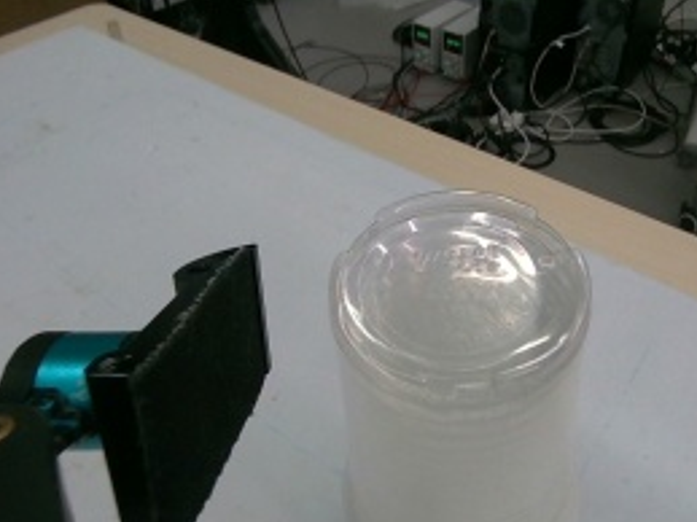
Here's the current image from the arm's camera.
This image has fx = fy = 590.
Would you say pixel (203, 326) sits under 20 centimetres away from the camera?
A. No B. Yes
B.

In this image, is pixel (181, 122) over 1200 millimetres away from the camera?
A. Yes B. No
B.

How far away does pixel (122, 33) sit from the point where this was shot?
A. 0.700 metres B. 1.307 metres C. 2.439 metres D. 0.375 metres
A.

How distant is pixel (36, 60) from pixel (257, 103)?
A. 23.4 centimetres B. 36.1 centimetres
A.

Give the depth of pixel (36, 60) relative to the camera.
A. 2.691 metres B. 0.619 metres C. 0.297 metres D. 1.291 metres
B.

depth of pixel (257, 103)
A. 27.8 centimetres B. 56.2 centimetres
B.

